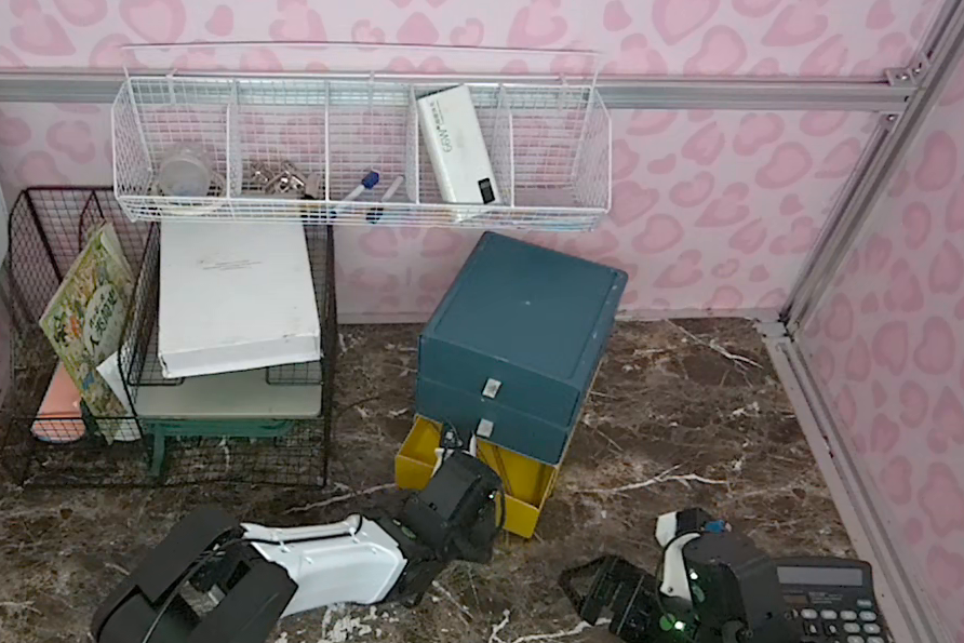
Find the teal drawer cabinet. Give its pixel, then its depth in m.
(527, 326), 0.915 m
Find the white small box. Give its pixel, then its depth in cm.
(465, 169), 93.9 cm
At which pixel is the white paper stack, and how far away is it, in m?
(244, 298), 0.911 m
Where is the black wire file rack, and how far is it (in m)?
(158, 351), 0.864 m
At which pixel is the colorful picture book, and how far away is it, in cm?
(90, 325), 101.0 cm
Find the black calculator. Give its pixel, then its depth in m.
(841, 598), 0.913 m
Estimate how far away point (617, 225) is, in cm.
114.9
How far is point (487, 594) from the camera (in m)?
0.95
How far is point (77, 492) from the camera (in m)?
1.04
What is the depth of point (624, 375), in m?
1.17
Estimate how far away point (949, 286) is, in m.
0.96
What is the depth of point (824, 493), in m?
1.04
